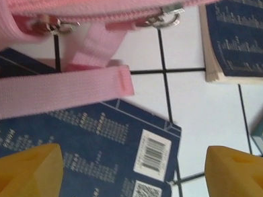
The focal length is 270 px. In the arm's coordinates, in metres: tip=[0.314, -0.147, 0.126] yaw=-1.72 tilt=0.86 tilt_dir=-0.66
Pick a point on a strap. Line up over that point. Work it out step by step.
Strap: pixel (17, 97)
Spot straight below the gripper: (57, 145)
Offset right in the image ≈ -0.030 m
Offset up in the image ≈ 0.031 m
Image right, in the arm's axes = (cos(yaw), sin(yaw)) = (cos(-1.72), sin(-1.72)) = (-0.149, -0.989)
Image up, in the arm's axes = (-sin(yaw), cos(yaw)) = (0.989, -0.149)
Move = offset right × image right + offset up × image up = -0.030 × (-0.149, -0.989) + 0.031 × (0.989, -0.149) = (0.035, 0.025) m
Target = tip + move = (0.314, -0.147) + (0.035, 0.025) = (0.349, -0.122) m
Length of the move = √(0.035² + 0.025²) = 0.043 m
Lined up already (within 0.02 m)? 0.043 ≥ 0.02, so no
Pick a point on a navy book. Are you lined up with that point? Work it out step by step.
Navy book: pixel (97, 144)
Spot straight below the gripper: (57, 145)
Offset right in the image ≈ 0.029 m
Offset up in the image ≈ 0.000 m
Image right, in the arm's axes = (cos(yaw), sin(yaw)) = (cos(-1.72), sin(-1.72)) = (-0.149, -0.989)
Image up, in the arm's axes = (-sin(yaw), cos(yaw)) = (0.989, -0.149)
Move = offset right × image right + offset up × image up = 0.029 × (-0.149, -0.989) + 0.000 × (0.989, -0.149) = (-0.004, -0.029) m
Target = tip + move = (0.314, -0.147) + (-0.004, -0.029) = (0.310, -0.176) m
Length of the move = √((-0.004)² + (-0.029)²) = 0.029 m
Lined up (within 0.02 m)? 0.029 ≥ 0.02, so no
